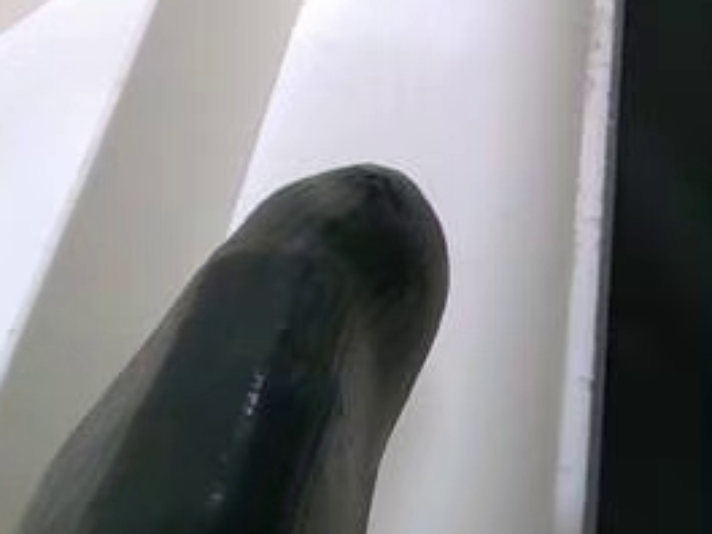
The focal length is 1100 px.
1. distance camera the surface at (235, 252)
3.1 inches.
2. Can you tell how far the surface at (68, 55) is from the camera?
7.8 inches.
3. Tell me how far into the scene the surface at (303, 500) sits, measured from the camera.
2.6 inches.
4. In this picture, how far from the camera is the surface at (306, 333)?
2.8 inches.
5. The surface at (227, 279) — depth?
3.0 inches.
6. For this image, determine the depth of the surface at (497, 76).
6.8 inches.
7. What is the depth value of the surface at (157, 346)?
2.8 inches.
